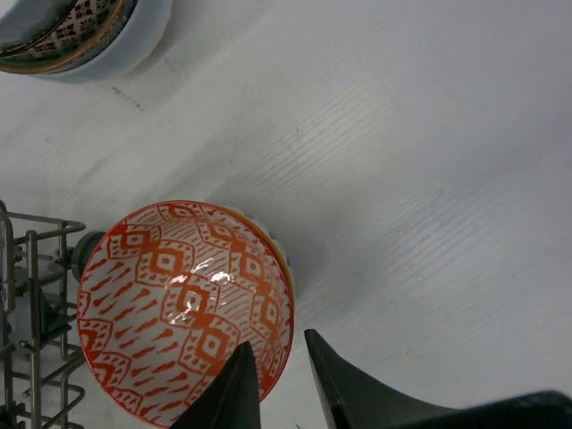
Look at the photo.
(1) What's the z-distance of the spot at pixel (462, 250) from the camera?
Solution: 20 cm.
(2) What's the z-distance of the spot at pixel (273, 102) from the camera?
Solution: 20 cm.
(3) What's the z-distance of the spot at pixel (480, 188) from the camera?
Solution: 19 cm.
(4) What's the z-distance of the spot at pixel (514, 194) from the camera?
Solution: 19 cm.
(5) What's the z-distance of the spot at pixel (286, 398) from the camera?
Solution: 25 cm.
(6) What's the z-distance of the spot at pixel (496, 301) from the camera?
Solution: 20 cm.
